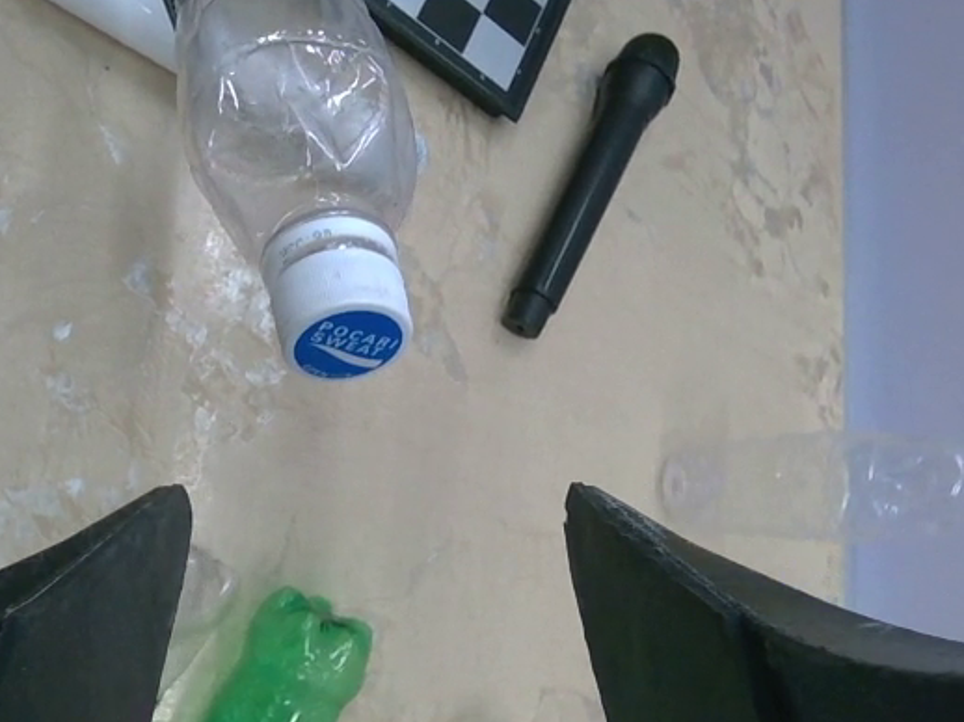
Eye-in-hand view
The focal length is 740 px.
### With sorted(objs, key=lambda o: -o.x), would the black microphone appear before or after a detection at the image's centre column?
Before.

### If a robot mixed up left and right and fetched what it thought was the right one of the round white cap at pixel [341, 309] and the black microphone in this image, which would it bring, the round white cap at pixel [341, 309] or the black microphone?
The round white cap.

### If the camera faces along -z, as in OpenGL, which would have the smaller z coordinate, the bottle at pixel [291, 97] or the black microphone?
The black microphone.

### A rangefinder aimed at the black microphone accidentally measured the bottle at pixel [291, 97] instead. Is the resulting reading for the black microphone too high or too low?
Too low.

